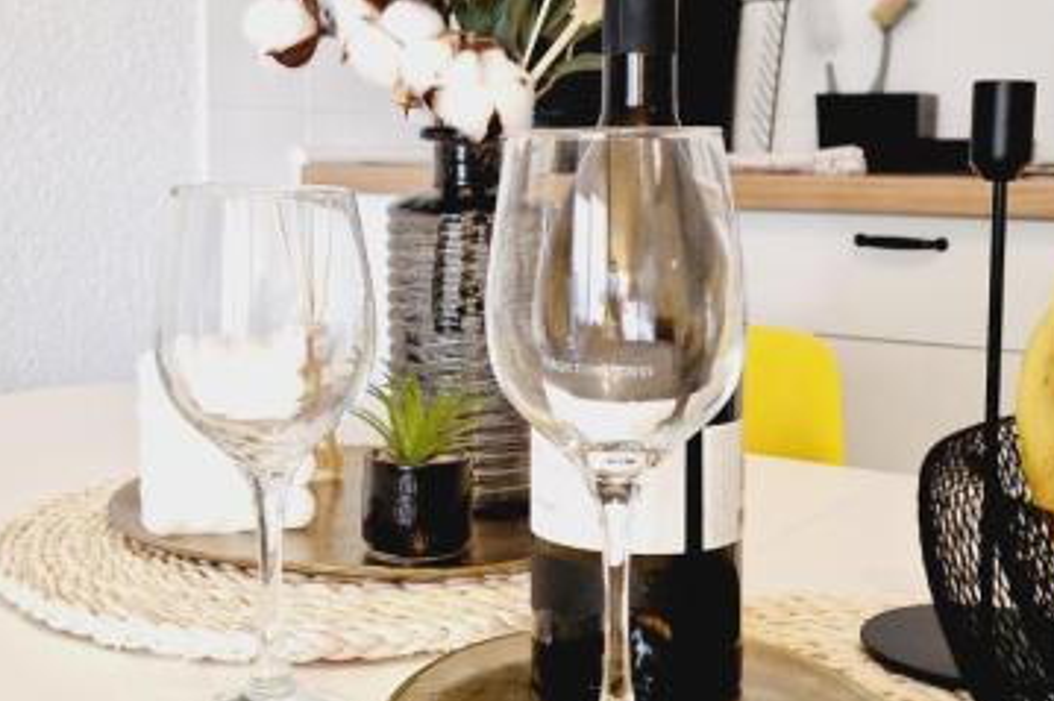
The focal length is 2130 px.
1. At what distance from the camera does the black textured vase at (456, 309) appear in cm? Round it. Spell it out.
One hundred six centimetres.
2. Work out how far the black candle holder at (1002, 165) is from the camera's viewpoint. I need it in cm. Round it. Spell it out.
Eighty-one centimetres.
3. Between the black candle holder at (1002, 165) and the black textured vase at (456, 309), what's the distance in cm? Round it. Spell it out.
Thirty-three centimetres.
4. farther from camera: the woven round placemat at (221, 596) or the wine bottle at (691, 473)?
The woven round placemat.
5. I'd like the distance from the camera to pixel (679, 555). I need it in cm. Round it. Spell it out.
Seventy-six centimetres.
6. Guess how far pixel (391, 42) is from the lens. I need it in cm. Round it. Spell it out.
One hundred two centimetres.
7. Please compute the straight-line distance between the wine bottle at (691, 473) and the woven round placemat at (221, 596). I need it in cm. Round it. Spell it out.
Twenty-five centimetres.
